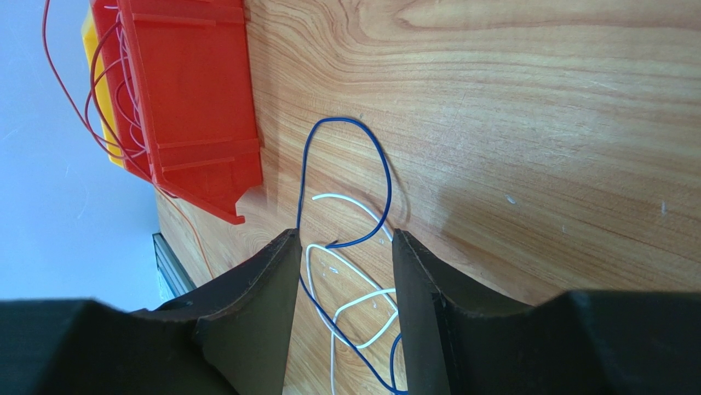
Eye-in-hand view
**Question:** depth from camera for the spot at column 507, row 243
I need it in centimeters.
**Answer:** I'd estimate 13.0 cm.

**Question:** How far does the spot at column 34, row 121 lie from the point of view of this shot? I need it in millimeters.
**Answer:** I'd say 548 mm.

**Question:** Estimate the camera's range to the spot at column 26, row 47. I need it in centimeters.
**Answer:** Roughly 51.5 cm from the viewpoint.

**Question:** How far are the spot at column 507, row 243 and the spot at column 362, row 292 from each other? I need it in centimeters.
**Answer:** Estimated: 9.8 cm.

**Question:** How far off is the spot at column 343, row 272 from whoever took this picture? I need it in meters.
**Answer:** Around 0.219 m.

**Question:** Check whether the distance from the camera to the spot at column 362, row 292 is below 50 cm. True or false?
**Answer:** true

